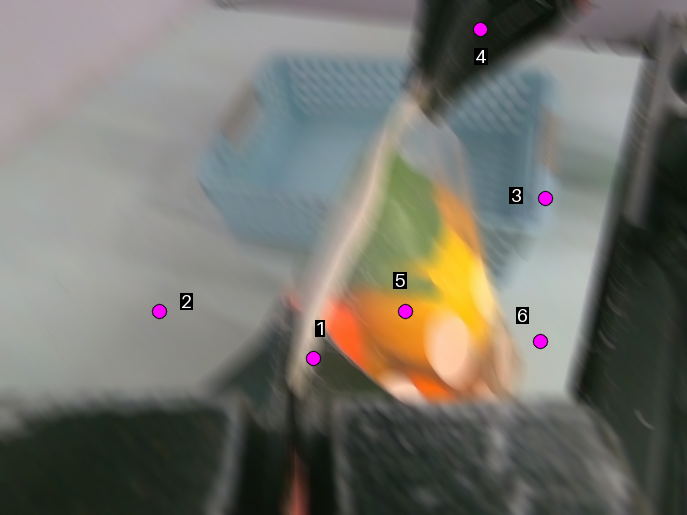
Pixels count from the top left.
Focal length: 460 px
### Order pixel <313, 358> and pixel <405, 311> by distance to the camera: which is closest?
Pixel <313, 358>.

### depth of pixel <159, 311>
Maybe 414 mm.

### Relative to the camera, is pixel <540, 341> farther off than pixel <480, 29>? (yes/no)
Yes.

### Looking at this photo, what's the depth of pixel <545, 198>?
About 351 mm.

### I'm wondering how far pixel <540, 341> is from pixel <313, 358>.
My estimate is 322 mm.

